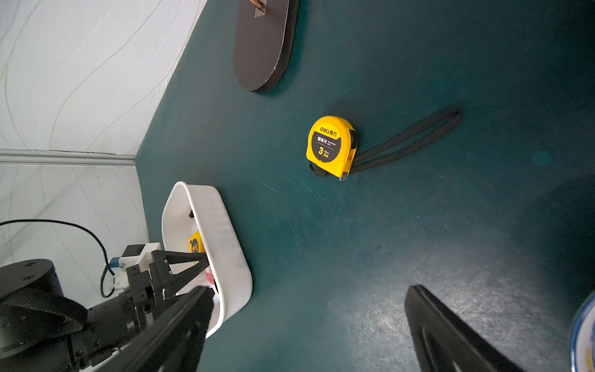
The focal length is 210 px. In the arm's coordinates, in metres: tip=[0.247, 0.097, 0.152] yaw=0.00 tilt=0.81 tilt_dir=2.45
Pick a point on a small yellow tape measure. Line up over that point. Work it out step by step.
Small yellow tape measure: at (331, 146)
Going straight down, the gripper lands at: (398, 238)
Gap right in the image ≈ -0.060 m
Gap up in the image ≈ 0.089 m
Image right, in the arm's axes = (cos(yaw), sin(yaw)) = (cos(0.00), sin(0.00)) = (1.000, 0.000)
Image up, in the arm's axes = (-sin(yaw), cos(yaw)) = (0.000, 1.000)
Move = gap right * image right + gap up * image up = -0.060 * (1.000, 0.000) + 0.089 * (0.000, 1.000) = (-0.060, 0.089) m
Goal = tip + move = (0.247, 0.097) + (-0.060, 0.089) = (0.187, 0.186) m
Distance to move = sqrt((-0.060)^2 + 0.089^2) = 0.107 m
Already lined up (within 0.02 m)? 0.107 >= 0.02, so no
